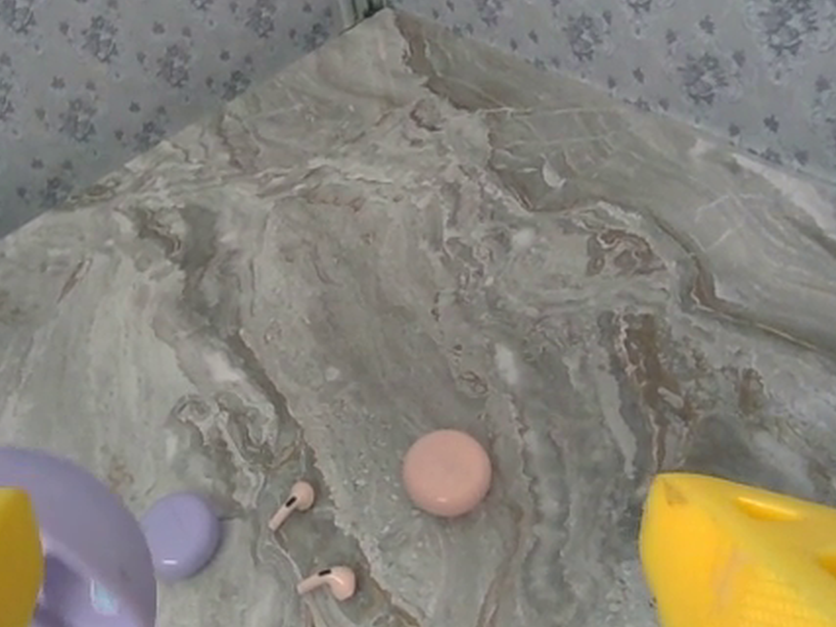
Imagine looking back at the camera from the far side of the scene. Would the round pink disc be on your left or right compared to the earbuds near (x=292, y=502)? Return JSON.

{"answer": "left"}

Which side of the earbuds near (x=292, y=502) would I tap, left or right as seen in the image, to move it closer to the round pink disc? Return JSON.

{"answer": "left"}

